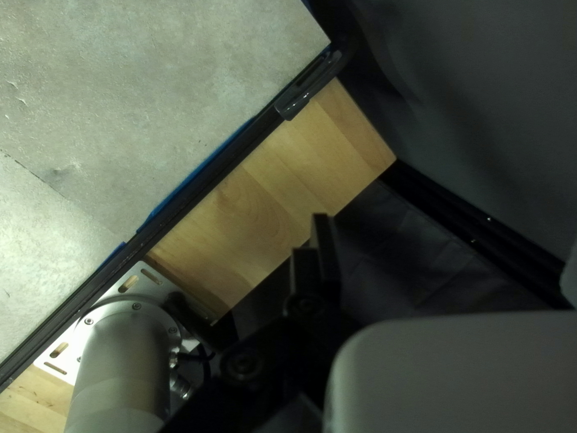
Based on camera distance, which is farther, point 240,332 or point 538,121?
point 240,332

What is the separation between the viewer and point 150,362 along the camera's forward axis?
421 millimetres

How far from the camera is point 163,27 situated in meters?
0.39

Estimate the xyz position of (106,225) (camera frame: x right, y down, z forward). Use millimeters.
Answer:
(-196, 10, 454)

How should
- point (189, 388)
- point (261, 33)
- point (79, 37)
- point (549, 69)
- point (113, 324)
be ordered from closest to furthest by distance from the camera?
point (549, 69) < point (79, 37) < point (261, 33) < point (113, 324) < point (189, 388)

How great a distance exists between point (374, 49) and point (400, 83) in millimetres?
55

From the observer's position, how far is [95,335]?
1.518ft

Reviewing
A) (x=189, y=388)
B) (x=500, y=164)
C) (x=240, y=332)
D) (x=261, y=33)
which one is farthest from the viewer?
(x=240, y=332)

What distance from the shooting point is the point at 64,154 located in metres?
0.41

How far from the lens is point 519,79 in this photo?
1.201 ft

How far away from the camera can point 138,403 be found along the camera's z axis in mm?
370

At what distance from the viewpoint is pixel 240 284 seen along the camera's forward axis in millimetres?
532

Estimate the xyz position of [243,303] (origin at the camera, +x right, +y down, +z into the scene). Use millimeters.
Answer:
(-60, 117, 569)

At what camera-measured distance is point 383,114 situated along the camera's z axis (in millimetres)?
709

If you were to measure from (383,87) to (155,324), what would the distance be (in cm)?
44.4

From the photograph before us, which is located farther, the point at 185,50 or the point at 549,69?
the point at 185,50

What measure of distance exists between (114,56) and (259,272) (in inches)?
11.35

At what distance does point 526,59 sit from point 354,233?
48.9 centimetres

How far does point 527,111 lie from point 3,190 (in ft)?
1.63

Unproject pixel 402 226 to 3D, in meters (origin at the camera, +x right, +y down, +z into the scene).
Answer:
(0.190, 0.017, 0.725)

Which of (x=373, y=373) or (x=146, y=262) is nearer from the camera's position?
(x=373, y=373)

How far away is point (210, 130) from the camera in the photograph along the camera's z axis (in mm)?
443

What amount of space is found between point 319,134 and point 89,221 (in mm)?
267
